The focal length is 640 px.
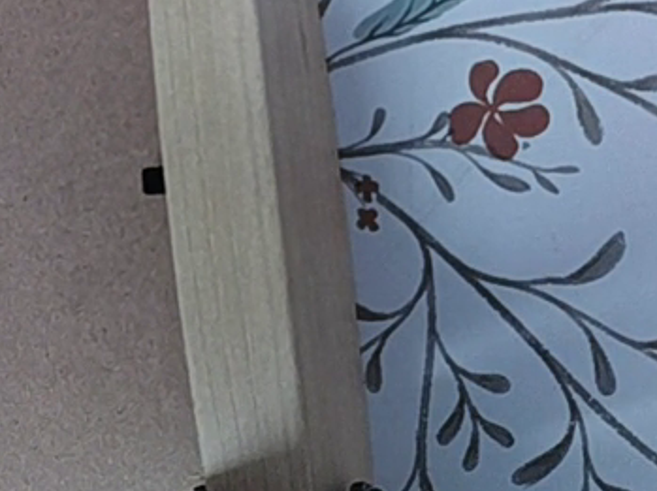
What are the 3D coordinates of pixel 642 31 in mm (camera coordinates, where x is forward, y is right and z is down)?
(87, 49, -32)

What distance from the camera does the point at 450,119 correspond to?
100 mm

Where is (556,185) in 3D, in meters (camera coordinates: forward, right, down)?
(0.095, 0.035, -0.009)

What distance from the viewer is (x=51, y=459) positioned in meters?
0.136

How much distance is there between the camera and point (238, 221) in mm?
93

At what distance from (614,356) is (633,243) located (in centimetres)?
1.8

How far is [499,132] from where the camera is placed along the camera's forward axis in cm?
9.7

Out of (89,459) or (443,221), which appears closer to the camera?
(443,221)

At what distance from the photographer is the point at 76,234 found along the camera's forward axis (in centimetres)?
12.5

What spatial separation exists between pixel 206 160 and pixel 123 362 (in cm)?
5.2

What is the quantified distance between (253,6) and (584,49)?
0.051 m

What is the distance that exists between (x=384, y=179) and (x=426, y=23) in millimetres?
27

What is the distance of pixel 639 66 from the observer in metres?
0.088

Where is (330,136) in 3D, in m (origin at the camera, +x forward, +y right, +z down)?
(0.105, 0.000, -0.018)

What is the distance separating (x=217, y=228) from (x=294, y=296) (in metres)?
0.015

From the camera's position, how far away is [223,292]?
0.095 metres

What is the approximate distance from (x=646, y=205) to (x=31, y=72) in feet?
0.402

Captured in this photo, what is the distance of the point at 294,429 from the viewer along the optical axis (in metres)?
0.092

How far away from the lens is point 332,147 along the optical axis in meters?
0.105

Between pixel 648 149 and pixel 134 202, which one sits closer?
pixel 648 149

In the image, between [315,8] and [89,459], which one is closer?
[315,8]
